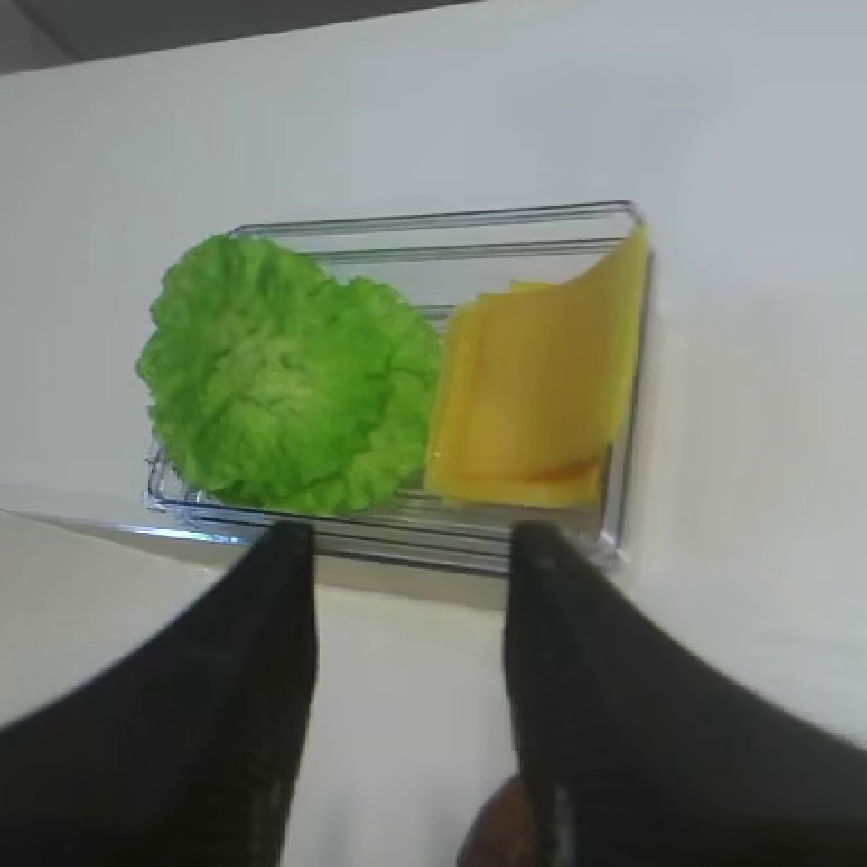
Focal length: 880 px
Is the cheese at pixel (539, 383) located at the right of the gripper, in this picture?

Yes

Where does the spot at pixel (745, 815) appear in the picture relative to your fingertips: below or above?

Below

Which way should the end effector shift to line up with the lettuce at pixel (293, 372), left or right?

Left

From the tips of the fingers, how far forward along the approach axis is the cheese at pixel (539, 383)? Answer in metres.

0.207m

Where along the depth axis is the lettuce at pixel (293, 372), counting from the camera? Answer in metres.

0.387m

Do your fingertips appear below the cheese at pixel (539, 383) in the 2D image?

Yes

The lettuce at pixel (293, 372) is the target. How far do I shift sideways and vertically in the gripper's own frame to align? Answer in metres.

0.051m to the left, 0.061m down

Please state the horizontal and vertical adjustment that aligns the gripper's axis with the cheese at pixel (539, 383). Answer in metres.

0.049m to the right, 0.046m down

